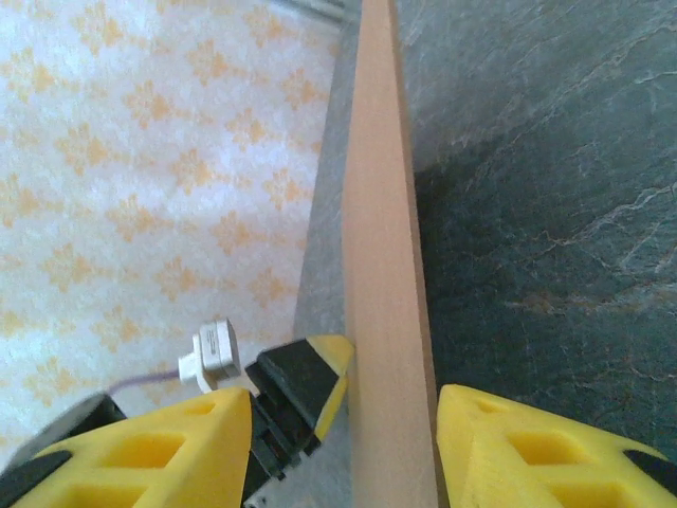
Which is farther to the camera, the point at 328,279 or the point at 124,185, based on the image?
the point at 124,185

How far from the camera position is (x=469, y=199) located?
0.27 meters

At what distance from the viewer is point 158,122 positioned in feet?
1.69

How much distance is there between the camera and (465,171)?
273 mm

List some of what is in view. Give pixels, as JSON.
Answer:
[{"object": "brown board", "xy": [381, 212]}]

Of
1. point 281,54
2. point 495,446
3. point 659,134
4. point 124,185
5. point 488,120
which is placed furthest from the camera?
point 281,54

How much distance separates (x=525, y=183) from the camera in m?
0.23

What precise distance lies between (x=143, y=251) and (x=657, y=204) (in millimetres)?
523

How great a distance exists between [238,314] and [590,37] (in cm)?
50.2

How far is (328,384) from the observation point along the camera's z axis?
10.78 inches

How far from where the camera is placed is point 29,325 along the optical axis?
482 millimetres

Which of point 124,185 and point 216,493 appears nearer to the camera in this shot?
point 216,493

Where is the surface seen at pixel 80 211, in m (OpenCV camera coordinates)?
(-0.314, -0.047, 0.491)

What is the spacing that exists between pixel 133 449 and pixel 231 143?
52.5 cm

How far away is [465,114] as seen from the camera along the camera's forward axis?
28.0cm

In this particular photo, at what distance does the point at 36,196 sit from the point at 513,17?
0.52m

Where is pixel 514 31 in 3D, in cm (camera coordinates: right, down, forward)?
(10.4, -13.3, 24.8)

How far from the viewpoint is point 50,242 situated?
482 mm
